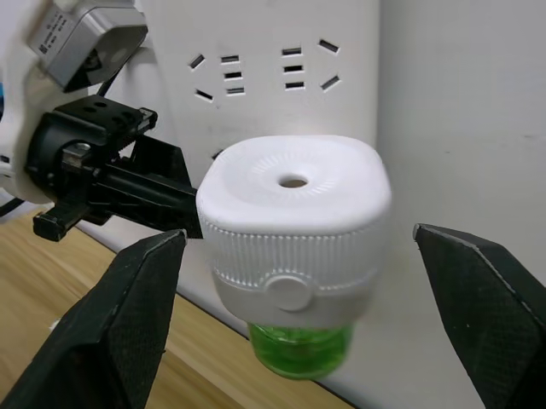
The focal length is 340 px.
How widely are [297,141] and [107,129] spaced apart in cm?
9.3

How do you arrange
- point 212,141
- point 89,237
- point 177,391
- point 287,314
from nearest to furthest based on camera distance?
point 287,314
point 212,141
point 177,391
point 89,237

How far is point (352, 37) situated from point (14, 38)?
0.131 meters

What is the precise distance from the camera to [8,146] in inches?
5.62

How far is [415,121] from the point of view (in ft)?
0.495

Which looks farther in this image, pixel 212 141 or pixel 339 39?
pixel 212 141

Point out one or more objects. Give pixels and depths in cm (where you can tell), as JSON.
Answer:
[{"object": "green liquid bottle", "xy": [299, 349]}, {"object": "mosquito repellent heater", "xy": [294, 230], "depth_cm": 8.2}]

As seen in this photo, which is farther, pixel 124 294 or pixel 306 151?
pixel 306 151

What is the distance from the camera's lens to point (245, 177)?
0.339 ft

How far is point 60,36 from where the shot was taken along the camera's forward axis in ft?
0.425

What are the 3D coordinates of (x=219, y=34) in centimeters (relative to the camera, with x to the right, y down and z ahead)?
(-1.9, -6.0, 11.4)

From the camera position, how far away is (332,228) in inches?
3.21

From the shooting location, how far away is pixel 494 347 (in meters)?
0.068

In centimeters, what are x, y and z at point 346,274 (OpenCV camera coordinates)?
(2.0, 1.9, 8.9)

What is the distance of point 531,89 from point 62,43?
0.610 ft

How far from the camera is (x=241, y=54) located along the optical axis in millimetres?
116

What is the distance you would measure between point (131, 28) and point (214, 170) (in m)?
0.088

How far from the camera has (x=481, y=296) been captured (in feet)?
0.237
